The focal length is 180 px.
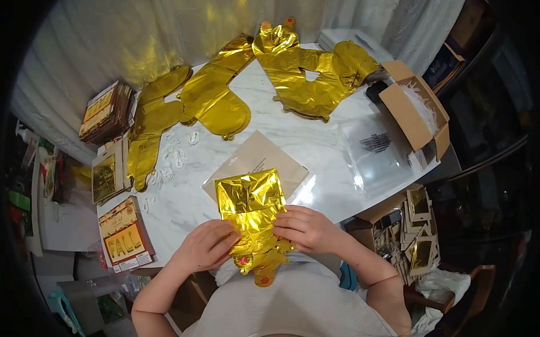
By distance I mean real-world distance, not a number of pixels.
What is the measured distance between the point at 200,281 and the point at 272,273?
1.229 ft

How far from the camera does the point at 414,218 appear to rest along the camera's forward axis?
2.000ft

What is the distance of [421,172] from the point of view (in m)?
0.399

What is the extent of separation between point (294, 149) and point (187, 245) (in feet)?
1.045

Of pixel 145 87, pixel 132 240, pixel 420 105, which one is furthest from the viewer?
pixel 145 87

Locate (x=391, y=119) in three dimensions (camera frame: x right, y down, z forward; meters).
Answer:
(0.383, -0.153, 0.443)

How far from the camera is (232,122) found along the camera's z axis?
0.434 metres

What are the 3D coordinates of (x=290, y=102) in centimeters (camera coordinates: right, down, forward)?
(5.5, -17.8, 44.6)

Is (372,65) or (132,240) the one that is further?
(372,65)

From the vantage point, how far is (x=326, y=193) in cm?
38.5

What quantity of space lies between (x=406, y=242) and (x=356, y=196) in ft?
1.788

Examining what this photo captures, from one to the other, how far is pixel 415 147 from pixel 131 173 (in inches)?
31.23

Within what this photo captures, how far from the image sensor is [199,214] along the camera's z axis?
37.3 cm

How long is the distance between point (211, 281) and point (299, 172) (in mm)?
490

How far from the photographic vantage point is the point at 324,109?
1.450ft

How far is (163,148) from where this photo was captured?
0.411 meters

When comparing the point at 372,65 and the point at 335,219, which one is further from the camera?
the point at 372,65

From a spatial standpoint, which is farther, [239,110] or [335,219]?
[239,110]

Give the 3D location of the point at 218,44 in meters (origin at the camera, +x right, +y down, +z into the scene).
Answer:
(-0.179, -0.426, 0.475)

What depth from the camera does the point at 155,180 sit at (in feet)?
1.271

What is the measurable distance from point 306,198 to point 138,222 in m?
0.429

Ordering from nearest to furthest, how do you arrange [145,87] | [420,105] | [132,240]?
[132,240] < [420,105] < [145,87]

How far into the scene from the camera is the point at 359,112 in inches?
17.63
